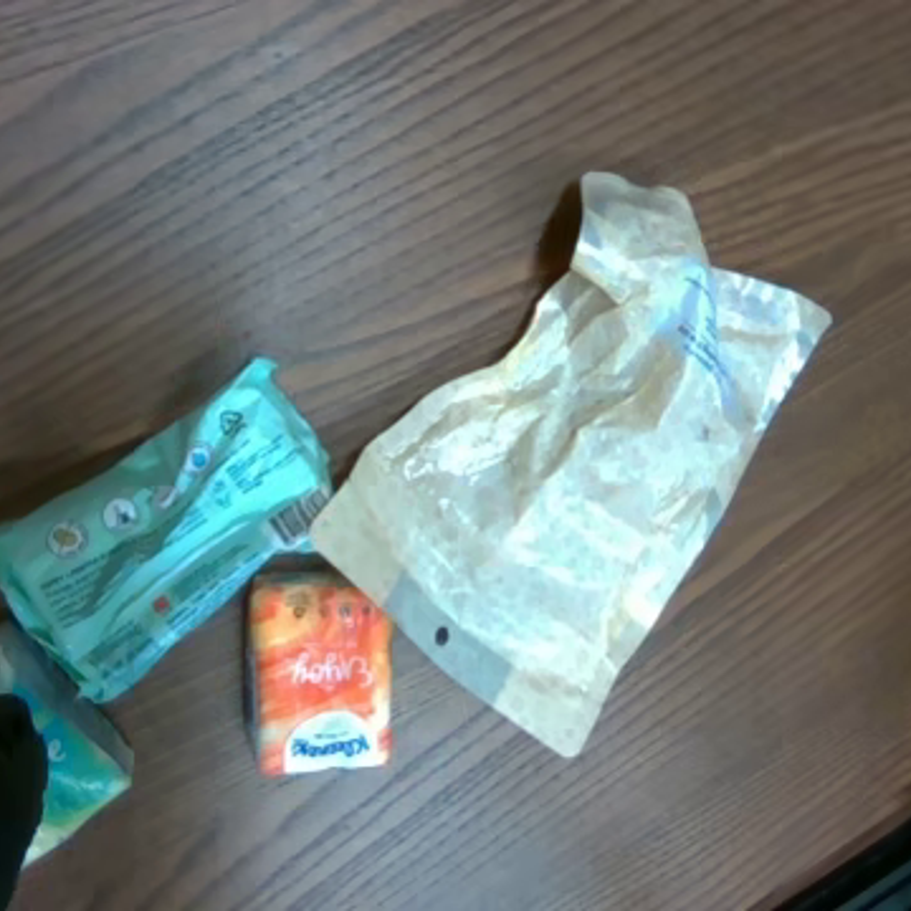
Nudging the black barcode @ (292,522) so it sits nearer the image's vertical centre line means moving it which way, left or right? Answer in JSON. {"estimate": "right"}
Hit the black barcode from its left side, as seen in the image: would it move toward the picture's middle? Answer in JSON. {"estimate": "yes"}
